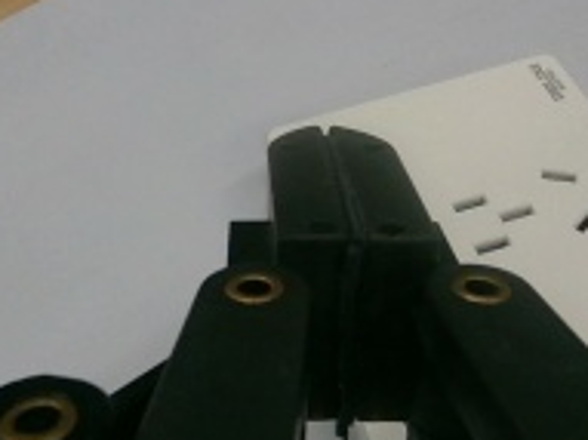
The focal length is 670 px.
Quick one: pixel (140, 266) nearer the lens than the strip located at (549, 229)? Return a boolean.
False
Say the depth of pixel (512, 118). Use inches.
7.3 in.
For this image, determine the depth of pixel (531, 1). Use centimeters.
I'd estimate 24.8 cm.
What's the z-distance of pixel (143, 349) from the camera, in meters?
Depth: 0.184 m.
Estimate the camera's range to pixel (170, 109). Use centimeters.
23.9 cm from the camera.
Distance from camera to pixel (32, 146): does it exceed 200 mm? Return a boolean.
True
